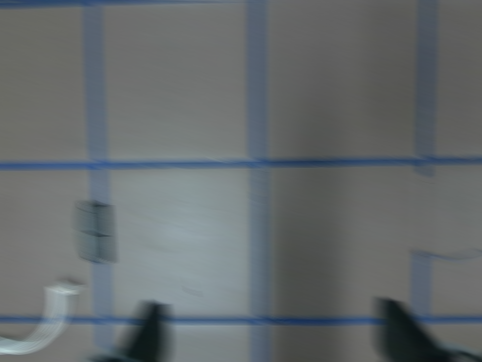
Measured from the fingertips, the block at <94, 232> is 43.0 cm away.
